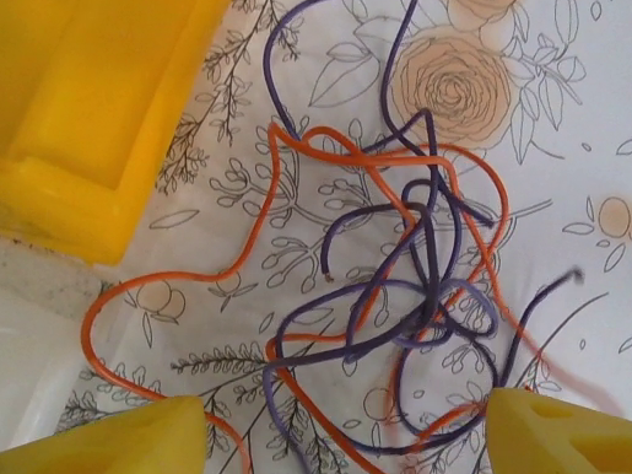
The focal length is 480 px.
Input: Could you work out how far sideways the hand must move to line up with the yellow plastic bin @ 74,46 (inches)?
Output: left by 2.1 inches
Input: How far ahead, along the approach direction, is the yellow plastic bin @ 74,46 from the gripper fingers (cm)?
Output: 3.0 centimeters
